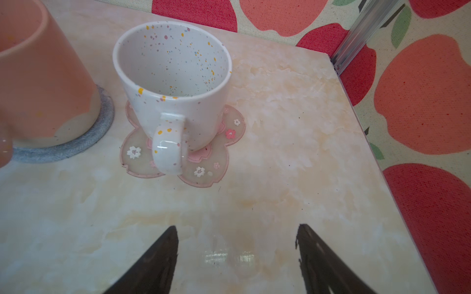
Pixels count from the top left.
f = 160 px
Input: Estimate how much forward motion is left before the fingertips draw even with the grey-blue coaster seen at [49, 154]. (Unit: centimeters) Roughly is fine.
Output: 8 centimetres
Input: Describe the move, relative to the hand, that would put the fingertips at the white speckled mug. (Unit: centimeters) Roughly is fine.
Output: 7 centimetres to the left, then 8 centimetres up, then 13 centimetres forward
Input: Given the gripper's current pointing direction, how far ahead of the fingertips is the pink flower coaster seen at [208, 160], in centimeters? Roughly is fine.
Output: 11 centimetres
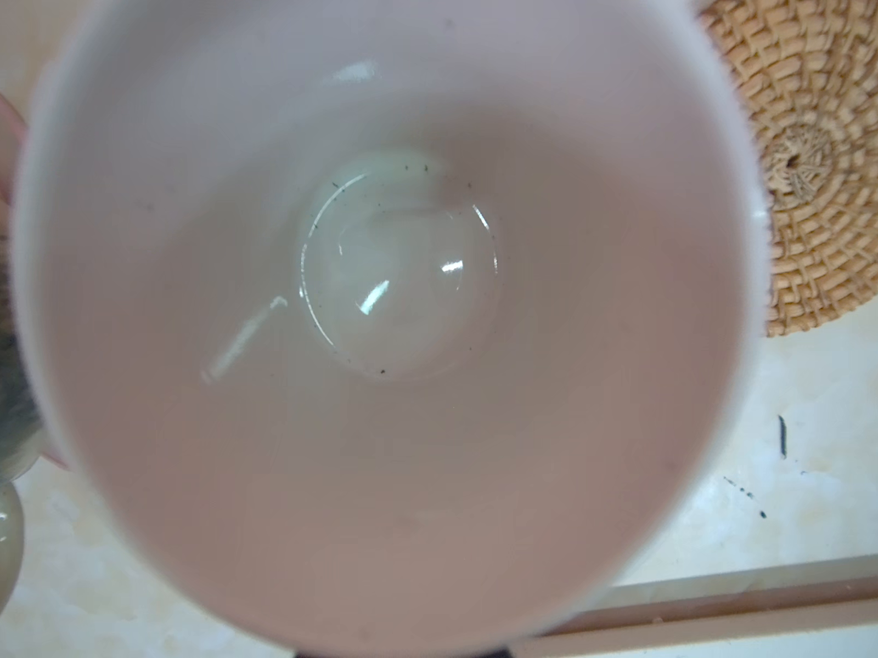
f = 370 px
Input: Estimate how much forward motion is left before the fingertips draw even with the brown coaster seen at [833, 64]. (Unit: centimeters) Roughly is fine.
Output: 7 centimetres
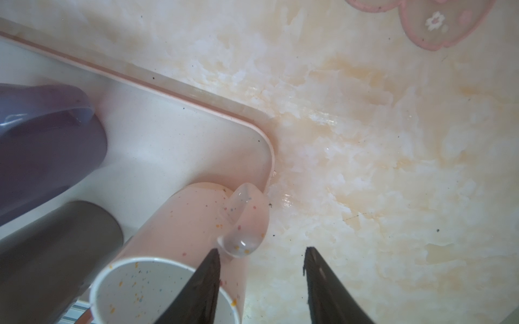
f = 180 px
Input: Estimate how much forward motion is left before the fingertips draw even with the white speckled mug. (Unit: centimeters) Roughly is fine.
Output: 1 centimetre
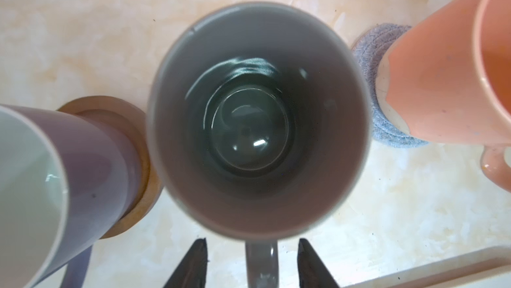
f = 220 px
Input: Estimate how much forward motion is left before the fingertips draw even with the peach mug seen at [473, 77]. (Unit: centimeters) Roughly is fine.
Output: 4 centimetres
